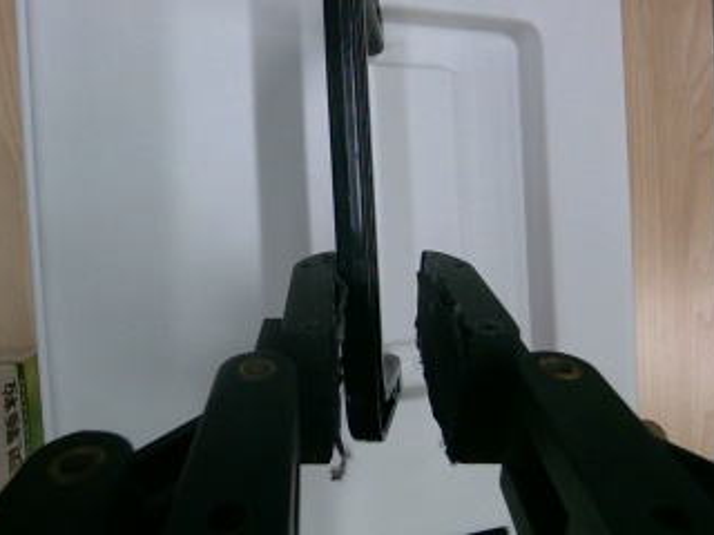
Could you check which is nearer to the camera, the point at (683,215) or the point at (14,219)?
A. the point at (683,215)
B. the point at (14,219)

B

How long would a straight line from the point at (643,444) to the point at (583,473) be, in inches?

0.4 inches

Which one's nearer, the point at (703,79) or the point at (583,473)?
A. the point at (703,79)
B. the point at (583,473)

B

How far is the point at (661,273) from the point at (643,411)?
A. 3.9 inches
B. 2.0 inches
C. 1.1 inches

A

